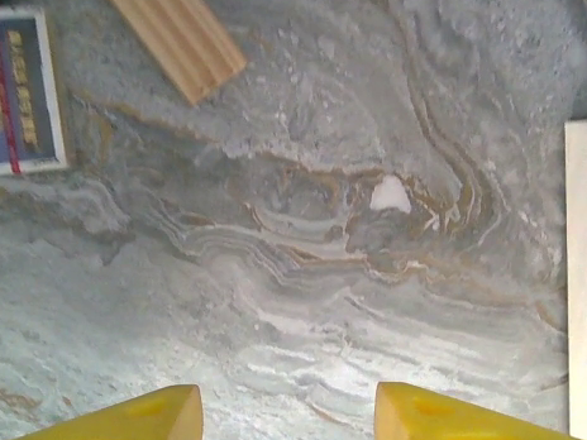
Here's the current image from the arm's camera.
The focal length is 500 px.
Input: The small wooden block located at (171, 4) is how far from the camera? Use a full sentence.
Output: The distance from the camera to the small wooden block located at (171, 4) is 0.195 m.
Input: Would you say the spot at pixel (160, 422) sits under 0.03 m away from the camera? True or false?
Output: False
